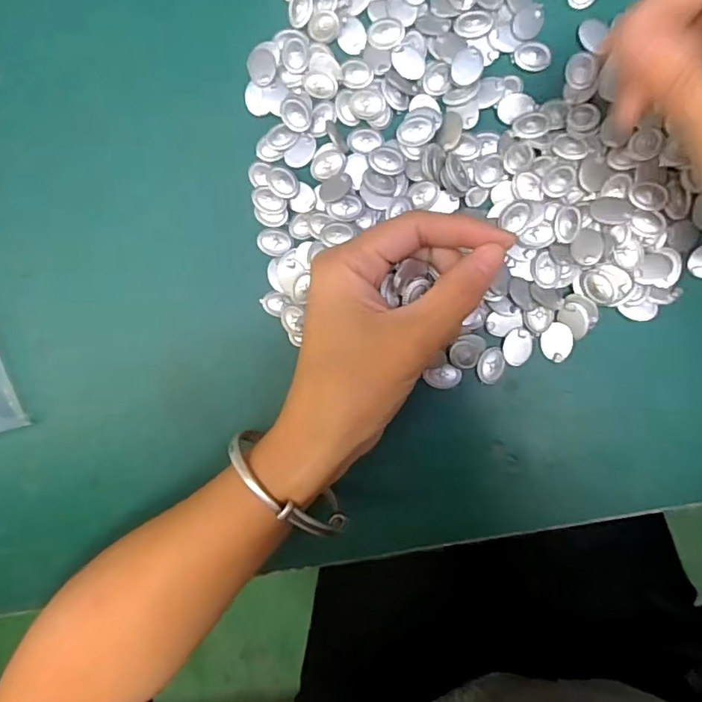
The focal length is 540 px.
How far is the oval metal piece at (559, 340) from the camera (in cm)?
27.7
